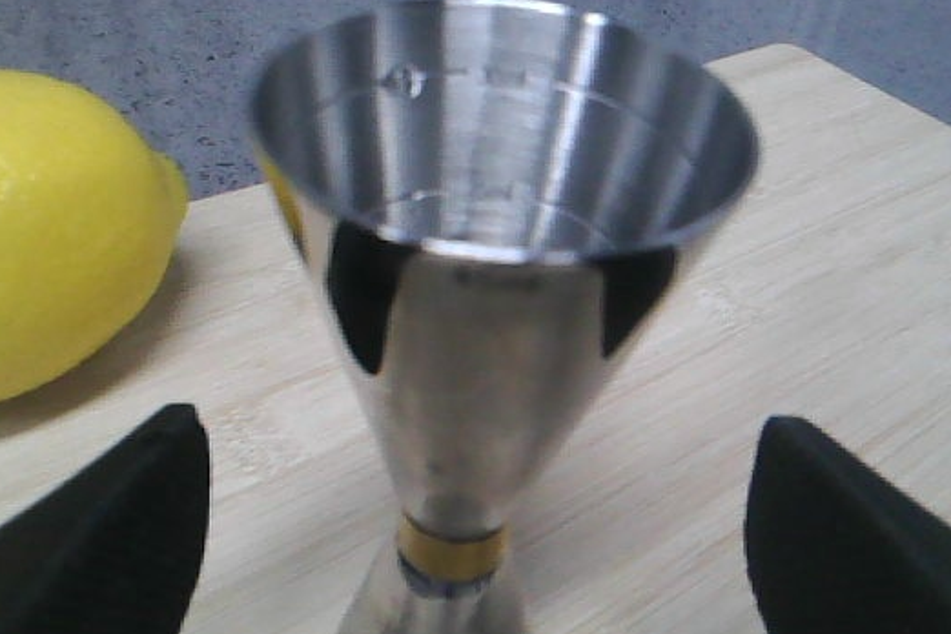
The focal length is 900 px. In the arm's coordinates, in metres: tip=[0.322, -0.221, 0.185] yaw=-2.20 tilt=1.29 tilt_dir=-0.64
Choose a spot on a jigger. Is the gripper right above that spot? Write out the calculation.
Jigger: pixel (500, 172)
Spot straight below the gripper: (466, 587)
Offset right in the image ≈ -0.002 m
Offset up in the image ≈ 0.016 m
Image right, in the arm's axes = (cos(yaw), sin(yaw)) = (cos(-2.20), sin(-2.20)) = (-0.589, -0.808)
Image up, in the arm's axes = (-sin(yaw), cos(yaw)) = (0.808, -0.589)
Move = offset right × image right + offset up × image up = -0.002 × (-0.589, -0.808) + 0.016 × (0.808, -0.589) = (0.014, -0.008) m
Goal = tip + move = (0.322, -0.221) + (0.014, -0.008) = (0.336, -0.229) m
Distance to move = √(0.014² + (-0.008)²) = 0.016 m
Lined up (within 0.02 m)? 0.016 < 0.02, so yes
